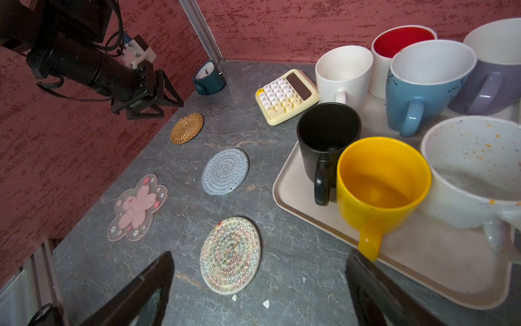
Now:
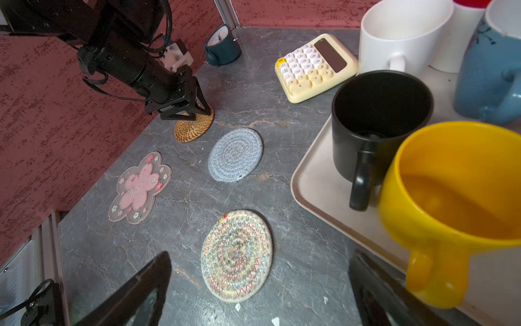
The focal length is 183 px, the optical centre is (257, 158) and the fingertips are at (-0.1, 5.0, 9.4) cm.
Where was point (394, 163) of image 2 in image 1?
[337, 167]
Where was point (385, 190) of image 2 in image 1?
[337, 187]
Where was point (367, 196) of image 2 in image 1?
[326, 193]
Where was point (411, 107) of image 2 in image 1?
[350, 128]
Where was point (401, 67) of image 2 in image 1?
[343, 99]
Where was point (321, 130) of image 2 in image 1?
[294, 146]
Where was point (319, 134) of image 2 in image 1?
[293, 149]
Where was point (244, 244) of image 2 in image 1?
[237, 244]
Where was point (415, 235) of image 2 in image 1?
[358, 218]
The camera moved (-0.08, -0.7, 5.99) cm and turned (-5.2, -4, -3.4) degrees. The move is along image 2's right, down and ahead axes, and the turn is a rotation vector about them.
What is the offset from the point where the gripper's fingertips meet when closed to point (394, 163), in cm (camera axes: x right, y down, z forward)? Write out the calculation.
Same point in image 1: (337, 167)
Lens distortion: small
With the camera's turn undone = (337, 167) rotated by (5.2, 4, 3.4) degrees = (352, 156)
Parallax in x = 352 - 394 = -42 px
Pixels from centre = 352 - 257 = 95 px
Depth = (focal length · move right - pixels from centre · move ahead) / parallax = (183 · (-0.08) - 95 · 5.99) / (-42) = (-14.64 - 569.05) / (-42) = -583.69 / (-42) = 13.9 cm
Right of the camera = (x - centre x) · depth / focal length = (394 - 257) · 13.9 / 183 = 10.4 cm
Down from the camera = (y - centre y) · depth / focal length = (163 - 158) · 13.9 / 183 = 0.4 cm
From the fingertips = (right, down, depth) - fingertips = (10.4, 0.4, 13.9) - (-0.1, 5.0, 9.4) = (10.5, -4.6, 4.5) cm
Is that point where the fingertips would close? no
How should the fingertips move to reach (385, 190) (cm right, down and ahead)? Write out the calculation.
Same point in image 1: (337, 187)
Lens distortion: small
With the camera's turn undone = (337, 187) rotated by (5.2, 4, 3.4) degrees = (350, 176)
Parallax in x = 350 - 385 = -35 px
Pixels from centre = 350 - 257 = 93 px
Depth = (focal length · move right - pixels from centre · move ahead) / parallax = (183 · (-0.08) - 93 · 5.99) / (-35) = (-14.64 - 557.07) / (-35) = -571.71 / (-35) = 16.3 cm
Right of the camera ≈ 11.4 cm
Down from the camera ≈ 2.7 cm
From the fingertips = (right, down, depth) - fingertips = (11.4, 2.7, 16.3) - (-0.1, 5.0, 9.4) = (11.5, -2.3, 6.9) cm
Is that point where the fingertips would close? no
